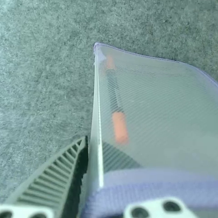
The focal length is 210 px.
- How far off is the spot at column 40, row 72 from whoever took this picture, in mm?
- 224 millimetres, roughly.
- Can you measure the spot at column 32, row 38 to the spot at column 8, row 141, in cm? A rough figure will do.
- It's about 12 centimetres.
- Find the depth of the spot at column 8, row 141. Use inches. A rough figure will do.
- Maybe 9 inches.
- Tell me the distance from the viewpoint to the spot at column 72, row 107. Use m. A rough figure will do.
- Roughly 0.24 metres.
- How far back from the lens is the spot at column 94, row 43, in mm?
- The depth is 223 millimetres.
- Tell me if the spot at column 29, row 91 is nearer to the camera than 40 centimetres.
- yes
